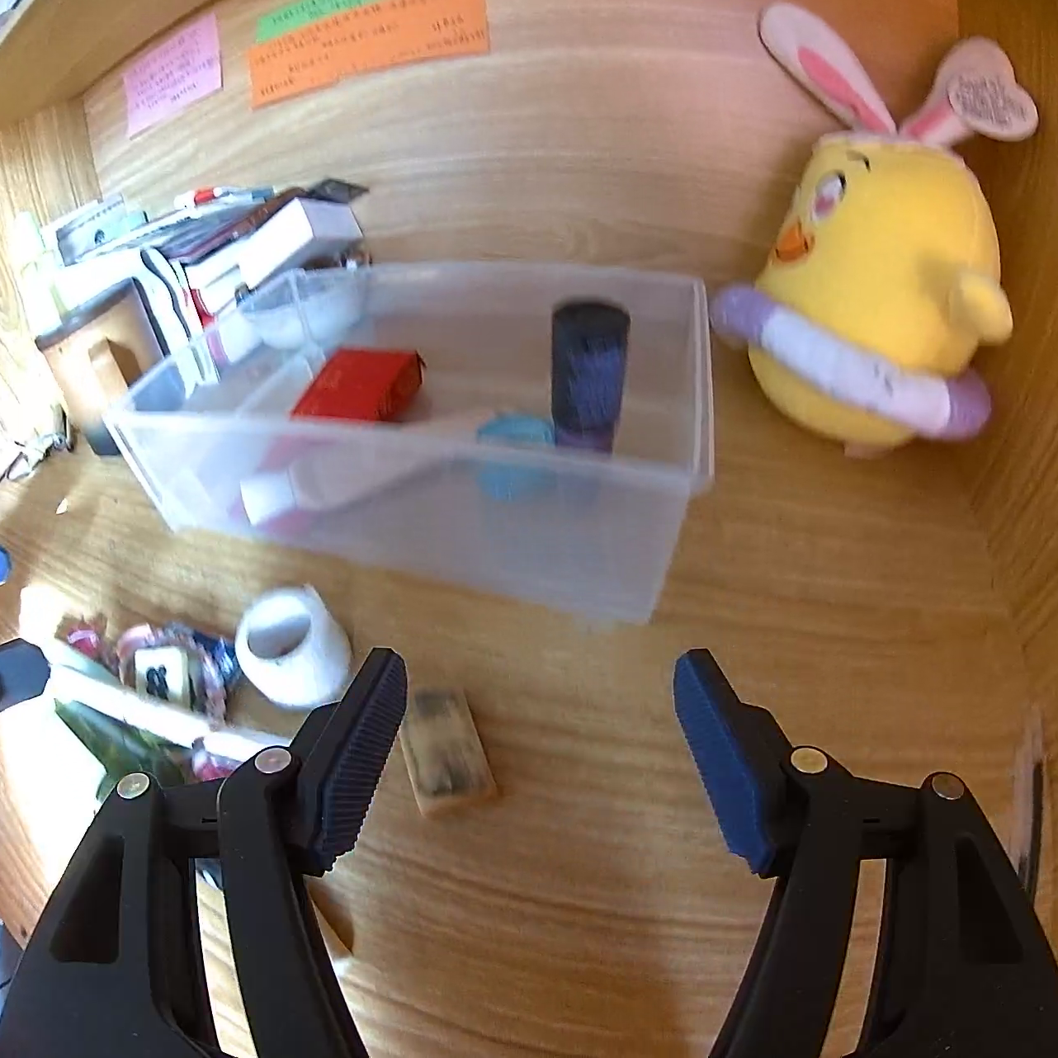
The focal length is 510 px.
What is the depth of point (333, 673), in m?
0.161
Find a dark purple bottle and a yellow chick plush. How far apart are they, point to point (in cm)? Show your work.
Dark purple bottle: at (589, 333), depth ≈ 15.0 cm
Yellow chick plush: at (887, 255), depth ≈ 15.3 cm
Offset across the image ≈ 14.2 cm
Depth offset = 15.3 − 15.0 = 0.3 cm
Distance = √(offset across the image² + depth offset²) = √(14.2² + 0.3²) = 14.2 cm
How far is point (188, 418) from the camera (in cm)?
16.2
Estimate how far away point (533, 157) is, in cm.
28.2
